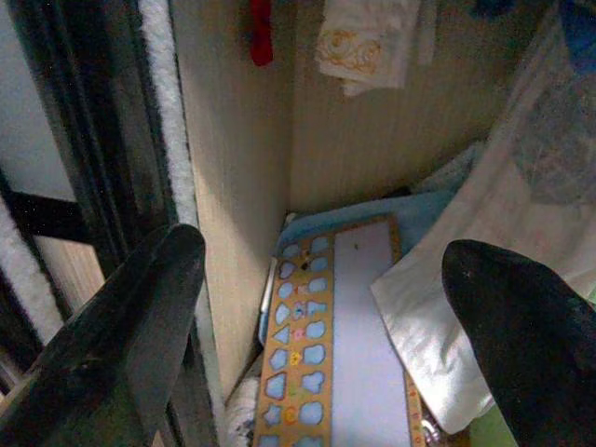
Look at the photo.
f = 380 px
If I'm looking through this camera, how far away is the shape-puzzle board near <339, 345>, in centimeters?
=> 51.1cm
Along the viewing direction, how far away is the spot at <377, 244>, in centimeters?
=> 59.0cm
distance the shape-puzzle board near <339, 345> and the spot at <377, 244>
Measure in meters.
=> 0.167m
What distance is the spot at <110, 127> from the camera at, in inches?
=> 5.2in
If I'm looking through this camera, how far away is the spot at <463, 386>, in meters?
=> 0.407m
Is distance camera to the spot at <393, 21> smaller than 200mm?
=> no
